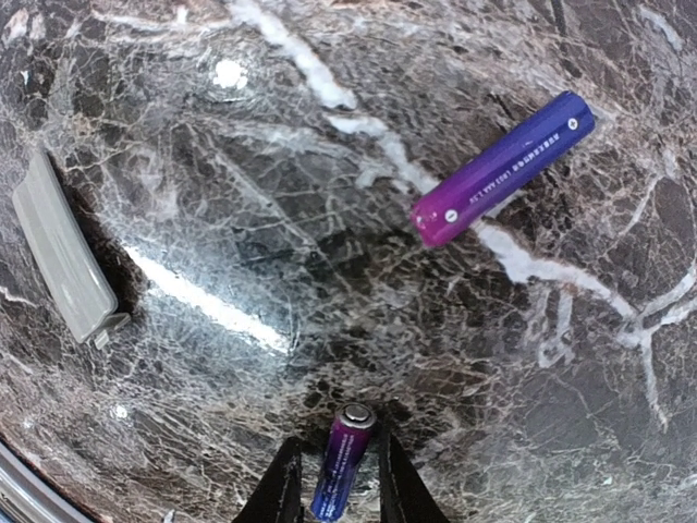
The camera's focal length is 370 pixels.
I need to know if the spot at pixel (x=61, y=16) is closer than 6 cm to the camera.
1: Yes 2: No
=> 2: No
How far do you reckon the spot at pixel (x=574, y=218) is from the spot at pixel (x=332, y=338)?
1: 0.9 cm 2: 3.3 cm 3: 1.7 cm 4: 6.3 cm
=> 4: 6.3 cm
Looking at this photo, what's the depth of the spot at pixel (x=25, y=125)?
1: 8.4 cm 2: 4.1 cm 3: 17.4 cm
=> 1: 8.4 cm
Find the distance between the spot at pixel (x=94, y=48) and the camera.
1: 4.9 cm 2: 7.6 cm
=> 2: 7.6 cm
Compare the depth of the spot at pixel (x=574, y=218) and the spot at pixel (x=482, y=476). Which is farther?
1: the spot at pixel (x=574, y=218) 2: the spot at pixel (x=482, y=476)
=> 2: the spot at pixel (x=482, y=476)
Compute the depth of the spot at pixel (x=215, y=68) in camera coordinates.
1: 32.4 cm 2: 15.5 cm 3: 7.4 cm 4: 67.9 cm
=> 3: 7.4 cm
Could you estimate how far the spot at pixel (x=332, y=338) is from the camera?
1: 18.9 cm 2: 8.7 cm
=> 2: 8.7 cm
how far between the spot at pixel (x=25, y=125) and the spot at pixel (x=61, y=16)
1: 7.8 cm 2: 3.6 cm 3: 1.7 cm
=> 2: 3.6 cm
